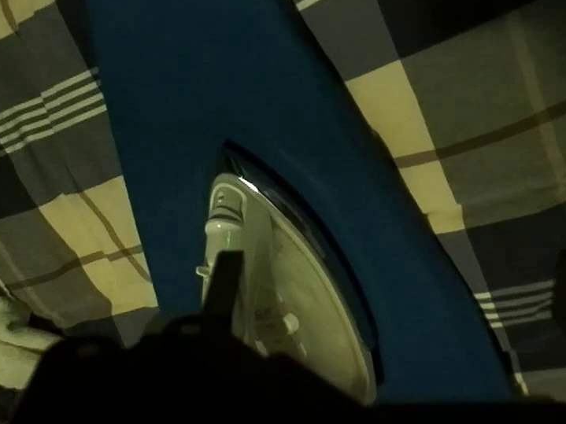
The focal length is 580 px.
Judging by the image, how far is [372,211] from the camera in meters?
0.455

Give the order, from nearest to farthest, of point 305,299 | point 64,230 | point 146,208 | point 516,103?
point 516,103 < point 305,299 < point 146,208 < point 64,230

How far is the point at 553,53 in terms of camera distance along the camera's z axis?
386mm

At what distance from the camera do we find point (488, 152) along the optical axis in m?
0.420

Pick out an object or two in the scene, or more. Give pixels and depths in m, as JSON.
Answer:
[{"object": "iron", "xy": [307, 293], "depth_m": 0.463}]

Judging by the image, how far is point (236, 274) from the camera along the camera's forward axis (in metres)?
0.142

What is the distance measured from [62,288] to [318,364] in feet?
1.035

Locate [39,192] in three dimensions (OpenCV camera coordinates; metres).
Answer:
(-0.241, -0.020, 0.579)

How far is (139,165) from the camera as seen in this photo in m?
0.510

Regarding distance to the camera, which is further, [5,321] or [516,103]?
[5,321]

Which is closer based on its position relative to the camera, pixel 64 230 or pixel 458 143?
pixel 458 143

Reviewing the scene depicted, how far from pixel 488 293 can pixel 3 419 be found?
2.347ft

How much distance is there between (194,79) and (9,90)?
198 mm

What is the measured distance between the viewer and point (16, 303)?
66.4cm

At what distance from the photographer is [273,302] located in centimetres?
45.5

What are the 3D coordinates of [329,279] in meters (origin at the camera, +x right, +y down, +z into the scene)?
(0.037, 0.054, 0.458)

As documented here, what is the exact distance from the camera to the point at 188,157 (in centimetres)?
48.8

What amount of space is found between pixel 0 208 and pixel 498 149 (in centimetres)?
49.0
